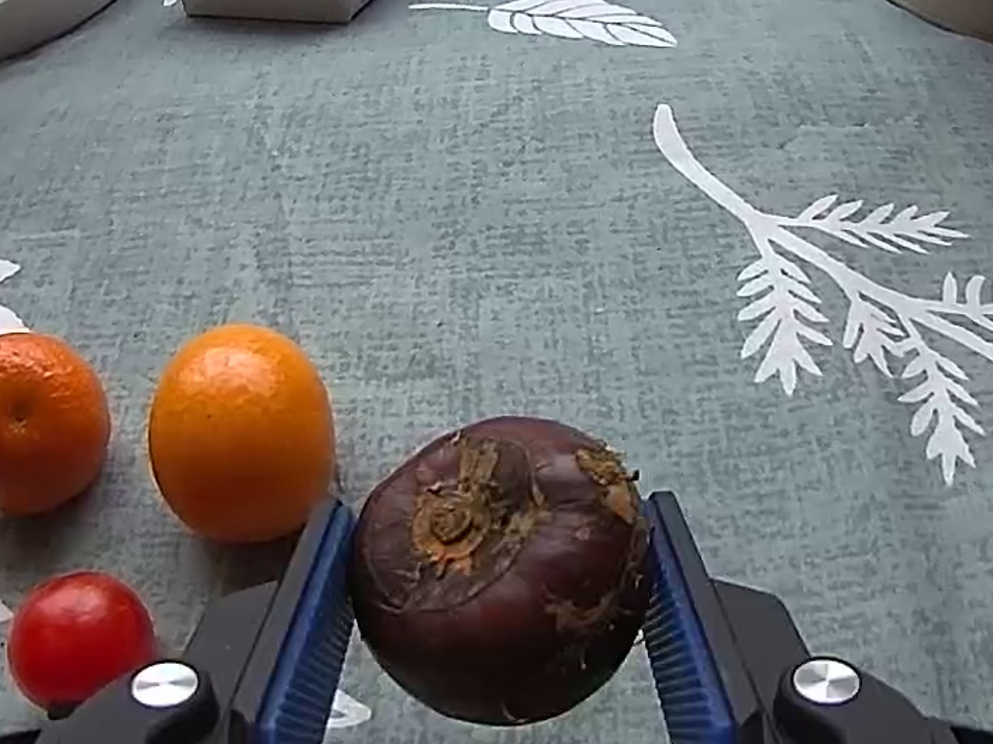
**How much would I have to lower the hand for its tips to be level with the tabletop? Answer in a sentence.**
I'd estimate 31 mm.

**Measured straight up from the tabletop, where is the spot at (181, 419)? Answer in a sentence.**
Its height is 28 mm.

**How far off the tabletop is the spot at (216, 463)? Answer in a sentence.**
It's 24 mm up.

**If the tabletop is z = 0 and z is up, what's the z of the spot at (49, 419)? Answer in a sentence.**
It's 23 mm up.

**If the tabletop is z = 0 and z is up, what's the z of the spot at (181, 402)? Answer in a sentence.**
It's 29 mm up.

